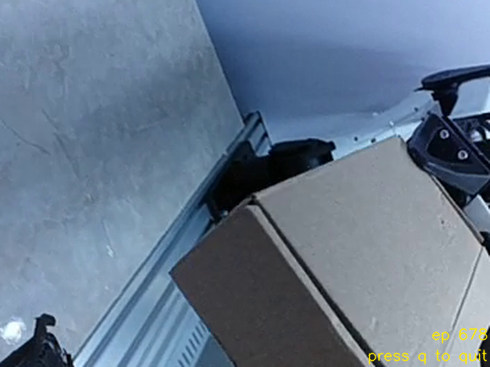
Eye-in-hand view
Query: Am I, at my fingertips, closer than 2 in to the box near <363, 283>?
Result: no
